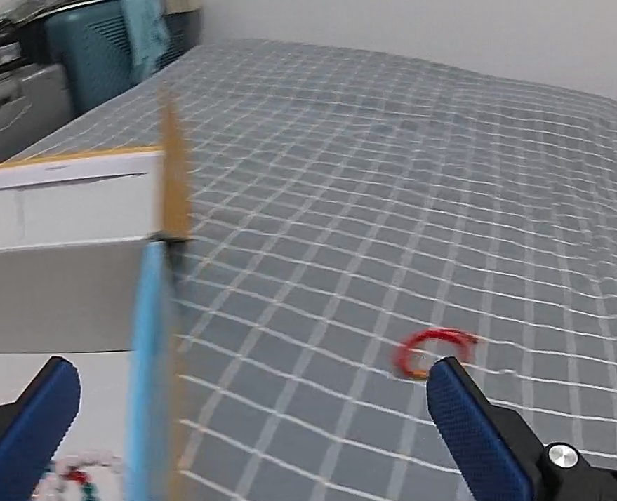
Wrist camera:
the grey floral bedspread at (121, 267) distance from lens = not visible
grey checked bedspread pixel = (458, 208)
